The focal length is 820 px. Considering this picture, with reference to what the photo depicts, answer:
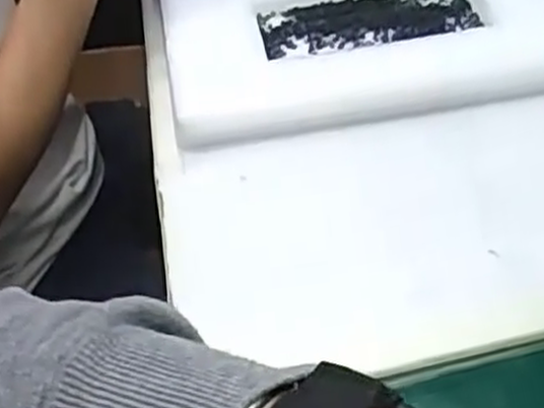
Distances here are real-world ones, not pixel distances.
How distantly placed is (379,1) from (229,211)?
22.8 cm

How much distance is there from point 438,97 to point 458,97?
0.013 metres

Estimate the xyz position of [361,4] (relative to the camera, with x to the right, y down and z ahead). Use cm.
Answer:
(7.1, -15.5, 66.2)

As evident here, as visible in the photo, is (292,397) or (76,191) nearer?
(292,397)

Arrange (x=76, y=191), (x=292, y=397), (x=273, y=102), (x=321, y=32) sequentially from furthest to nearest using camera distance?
(x=76, y=191)
(x=321, y=32)
(x=273, y=102)
(x=292, y=397)

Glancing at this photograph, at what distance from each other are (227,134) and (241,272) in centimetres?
9.8

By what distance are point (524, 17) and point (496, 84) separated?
0.065 meters

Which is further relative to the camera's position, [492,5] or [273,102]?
[492,5]

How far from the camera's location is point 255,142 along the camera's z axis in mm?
562

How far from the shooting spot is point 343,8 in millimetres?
662

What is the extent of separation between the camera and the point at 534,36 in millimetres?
583

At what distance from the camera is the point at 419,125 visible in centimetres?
57.1

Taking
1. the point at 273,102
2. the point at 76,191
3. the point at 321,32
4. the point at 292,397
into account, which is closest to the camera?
the point at 292,397

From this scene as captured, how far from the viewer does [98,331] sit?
0.905ft

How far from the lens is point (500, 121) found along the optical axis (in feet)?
1.861

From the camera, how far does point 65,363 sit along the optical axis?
0.867 feet

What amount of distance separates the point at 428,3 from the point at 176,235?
0.277m

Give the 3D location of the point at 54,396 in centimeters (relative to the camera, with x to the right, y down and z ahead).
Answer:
(-7.1, 6.2, 26.1)

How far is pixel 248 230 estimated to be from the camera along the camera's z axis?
0.567 metres

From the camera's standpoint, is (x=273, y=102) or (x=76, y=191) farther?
(x=76, y=191)

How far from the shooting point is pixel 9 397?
27.3cm

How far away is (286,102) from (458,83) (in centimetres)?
11.9

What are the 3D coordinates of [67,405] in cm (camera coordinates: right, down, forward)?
(-6.6, 6.5, 25.8)
